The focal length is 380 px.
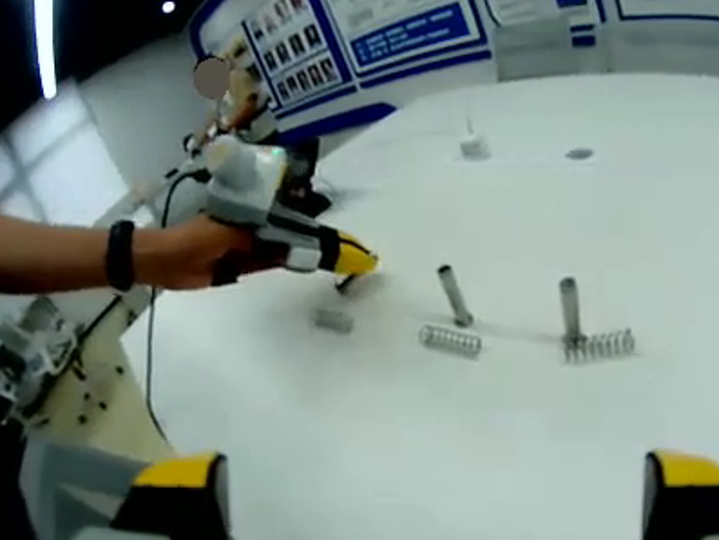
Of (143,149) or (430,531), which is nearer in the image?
(430,531)

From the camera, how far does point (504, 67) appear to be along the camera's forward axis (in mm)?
1722

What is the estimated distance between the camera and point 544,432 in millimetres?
200

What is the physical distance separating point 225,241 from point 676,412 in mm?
373

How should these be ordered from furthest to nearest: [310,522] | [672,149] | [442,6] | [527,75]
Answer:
[442,6] > [527,75] > [672,149] > [310,522]

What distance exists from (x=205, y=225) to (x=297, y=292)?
0.175m

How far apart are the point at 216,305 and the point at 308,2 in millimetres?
2981

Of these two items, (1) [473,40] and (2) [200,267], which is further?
(1) [473,40]

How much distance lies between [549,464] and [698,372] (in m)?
0.119

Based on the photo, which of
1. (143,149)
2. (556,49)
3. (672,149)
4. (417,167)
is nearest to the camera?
(672,149)

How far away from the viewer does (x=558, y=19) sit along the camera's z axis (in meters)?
1.440

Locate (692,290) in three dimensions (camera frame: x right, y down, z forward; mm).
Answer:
(256, 15, 212)

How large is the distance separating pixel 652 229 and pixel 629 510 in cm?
26.9

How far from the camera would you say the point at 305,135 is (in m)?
3.713

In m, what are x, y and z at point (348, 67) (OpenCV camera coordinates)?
(-0.154, -1.631, 2.794)

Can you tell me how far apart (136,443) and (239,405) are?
6.312 feet

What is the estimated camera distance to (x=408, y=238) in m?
0.464

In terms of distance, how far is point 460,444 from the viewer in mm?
222

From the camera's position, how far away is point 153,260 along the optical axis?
1.035 ft

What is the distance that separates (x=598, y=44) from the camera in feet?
2.457

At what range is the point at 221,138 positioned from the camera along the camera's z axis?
30.9cm

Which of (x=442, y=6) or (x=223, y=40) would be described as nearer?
(x=442, y=6)

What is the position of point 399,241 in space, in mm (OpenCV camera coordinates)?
(49, -35, 468)
